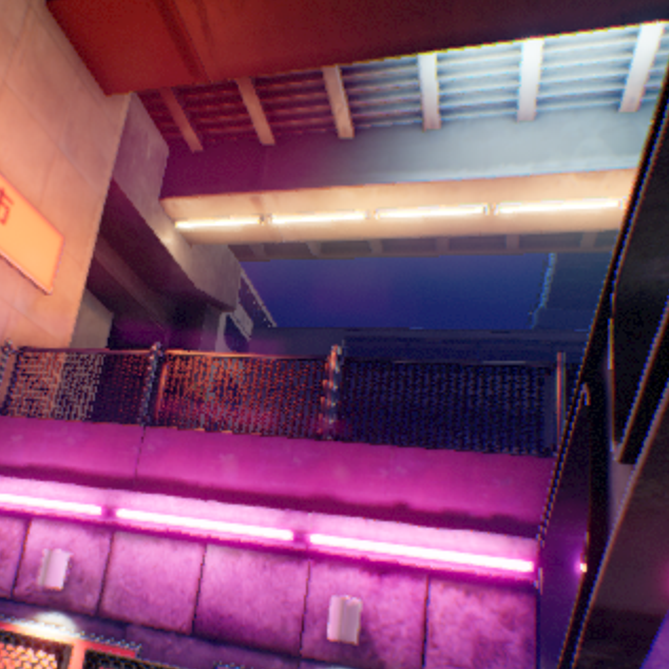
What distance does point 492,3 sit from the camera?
34.7 feet

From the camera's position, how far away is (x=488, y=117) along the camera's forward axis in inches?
584

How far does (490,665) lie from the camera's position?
650 cm

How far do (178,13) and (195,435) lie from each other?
274 inches

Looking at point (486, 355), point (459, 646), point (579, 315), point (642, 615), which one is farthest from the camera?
point (579, 315)

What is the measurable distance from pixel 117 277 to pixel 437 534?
39.6ft

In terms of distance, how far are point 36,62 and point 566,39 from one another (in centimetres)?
914

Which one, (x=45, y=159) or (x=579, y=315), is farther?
(x=579, y=315)

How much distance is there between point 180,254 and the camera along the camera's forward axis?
16.9m

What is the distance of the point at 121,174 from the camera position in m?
13.9

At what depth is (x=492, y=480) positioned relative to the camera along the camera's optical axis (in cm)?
726

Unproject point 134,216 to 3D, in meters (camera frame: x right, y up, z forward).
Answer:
(-4.55, 2.65, 14.82)

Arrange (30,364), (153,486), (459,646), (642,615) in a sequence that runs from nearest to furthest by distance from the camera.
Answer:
(642,615) → (459,646) → (153,486) → (30,364)

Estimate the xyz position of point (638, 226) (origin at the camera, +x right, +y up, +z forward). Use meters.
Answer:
(1.10, 0.39, 2.82)

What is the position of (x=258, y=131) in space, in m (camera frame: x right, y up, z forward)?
(-1.79, 4.44, 15.22)

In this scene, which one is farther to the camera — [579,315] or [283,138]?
[579,315]

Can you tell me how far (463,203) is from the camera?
15105 millimetres

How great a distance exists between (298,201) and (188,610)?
10.2 metres

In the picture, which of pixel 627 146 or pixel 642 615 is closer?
pixel 642 615

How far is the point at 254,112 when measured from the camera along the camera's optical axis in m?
14.7

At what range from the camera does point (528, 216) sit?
15.4m

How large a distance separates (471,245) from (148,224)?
913 centimetres

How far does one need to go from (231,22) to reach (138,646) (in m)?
9.29
